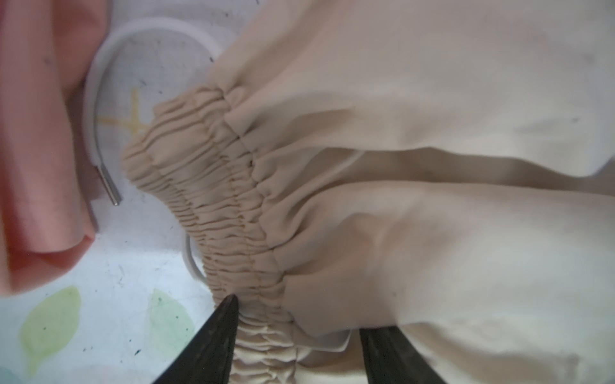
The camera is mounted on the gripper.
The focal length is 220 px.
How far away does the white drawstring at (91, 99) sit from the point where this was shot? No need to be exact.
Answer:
~10 cm
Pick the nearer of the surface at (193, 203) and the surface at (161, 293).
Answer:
The surface at (193, 203)
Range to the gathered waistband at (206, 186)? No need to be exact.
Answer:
~9 cm
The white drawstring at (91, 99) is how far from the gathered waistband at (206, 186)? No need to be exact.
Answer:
~7 cm
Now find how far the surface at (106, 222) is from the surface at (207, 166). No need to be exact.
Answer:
~7 cm
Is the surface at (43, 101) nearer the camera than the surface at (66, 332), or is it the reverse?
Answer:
The surface at (43, 101)
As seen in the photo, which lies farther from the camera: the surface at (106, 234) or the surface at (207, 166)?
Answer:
The surface at (106, 234)
